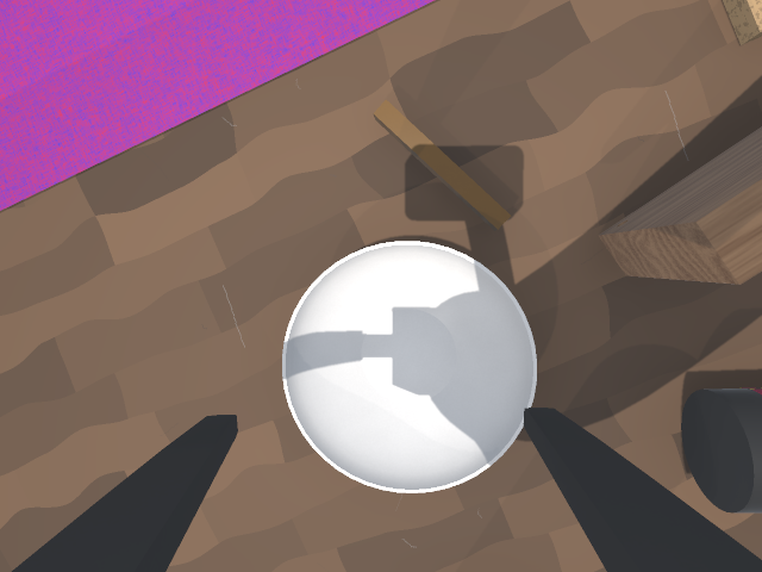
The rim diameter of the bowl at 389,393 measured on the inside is 3.9 in.
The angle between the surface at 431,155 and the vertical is 89°.
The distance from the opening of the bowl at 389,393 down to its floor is 1.0 in.
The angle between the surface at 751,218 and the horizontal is 0°.
